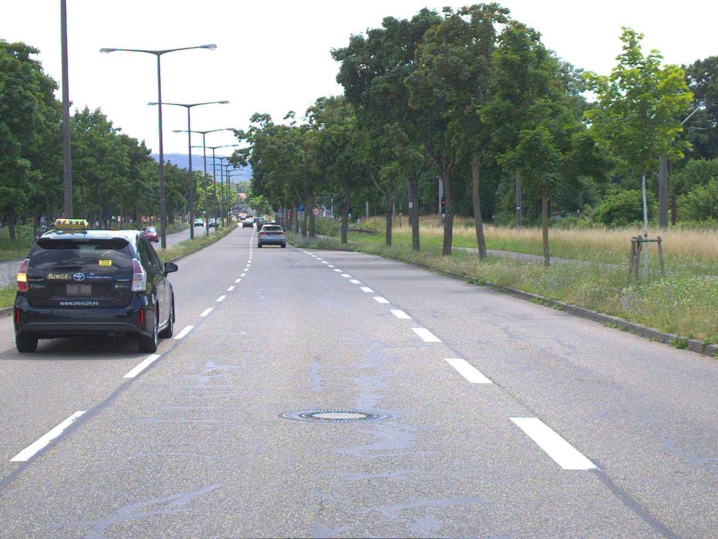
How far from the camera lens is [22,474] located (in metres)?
9.78

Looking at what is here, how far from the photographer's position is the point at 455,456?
10.8 meters

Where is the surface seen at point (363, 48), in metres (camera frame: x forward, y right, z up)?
(66.75, 0.19, 9.53)

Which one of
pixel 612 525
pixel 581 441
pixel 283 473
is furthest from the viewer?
pixel 581 441

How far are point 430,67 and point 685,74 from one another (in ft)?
113

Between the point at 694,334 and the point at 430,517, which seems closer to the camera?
the point at 430,517

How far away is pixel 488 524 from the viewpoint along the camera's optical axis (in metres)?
8.33

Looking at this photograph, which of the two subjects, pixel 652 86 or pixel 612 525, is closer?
pixel 612 525

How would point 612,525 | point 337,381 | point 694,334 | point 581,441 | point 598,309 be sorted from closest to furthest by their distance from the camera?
point 612,525
point 581,441
point 337,381
point 694,334
point 598,309

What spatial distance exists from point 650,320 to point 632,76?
8.18m

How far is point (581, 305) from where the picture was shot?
101ft

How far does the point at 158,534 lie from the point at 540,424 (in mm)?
5406

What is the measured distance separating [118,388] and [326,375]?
249 centimetres

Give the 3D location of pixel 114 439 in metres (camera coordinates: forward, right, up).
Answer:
(11.44, -1.83, -1.26)

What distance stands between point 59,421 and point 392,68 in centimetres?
5785

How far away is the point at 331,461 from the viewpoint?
10.6m

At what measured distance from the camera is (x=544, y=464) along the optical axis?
1055cm

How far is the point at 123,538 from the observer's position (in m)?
7.82

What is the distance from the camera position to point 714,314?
22.6 m

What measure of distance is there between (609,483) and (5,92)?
71636mm

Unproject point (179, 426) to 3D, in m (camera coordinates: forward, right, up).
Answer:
(12.32, -1.44, -1.24)

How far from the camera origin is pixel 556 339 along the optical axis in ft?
74.1

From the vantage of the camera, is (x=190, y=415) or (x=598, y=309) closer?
(x=190, y=415)
